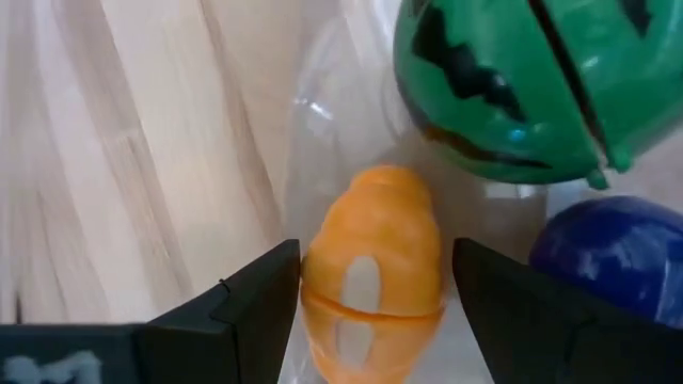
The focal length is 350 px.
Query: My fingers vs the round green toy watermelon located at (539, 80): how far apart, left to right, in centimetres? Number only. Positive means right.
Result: 2.1
